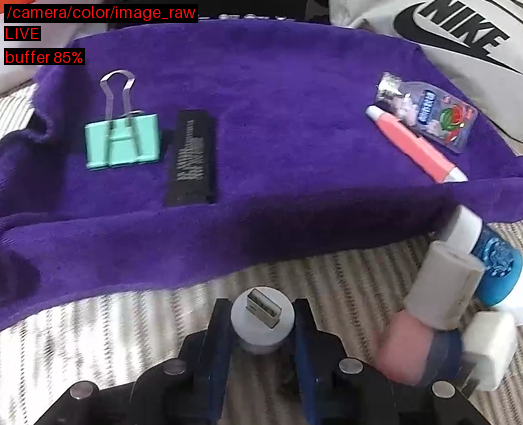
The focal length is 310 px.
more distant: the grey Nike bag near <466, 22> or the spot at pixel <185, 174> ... The grey Nike bag near <466, 22>
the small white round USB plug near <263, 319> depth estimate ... 105 mm
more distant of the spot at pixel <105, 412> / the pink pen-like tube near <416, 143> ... The pink pen-like tube near <416, 143>
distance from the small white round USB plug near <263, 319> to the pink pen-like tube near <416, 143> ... 157 mm
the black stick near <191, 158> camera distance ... 156 mm
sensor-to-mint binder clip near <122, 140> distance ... 157 mm
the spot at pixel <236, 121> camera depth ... 193 mm
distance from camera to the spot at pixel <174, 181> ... 146 mm
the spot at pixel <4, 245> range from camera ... 91 mm
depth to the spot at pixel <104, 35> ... 207 mm
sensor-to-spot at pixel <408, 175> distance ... 185 mm
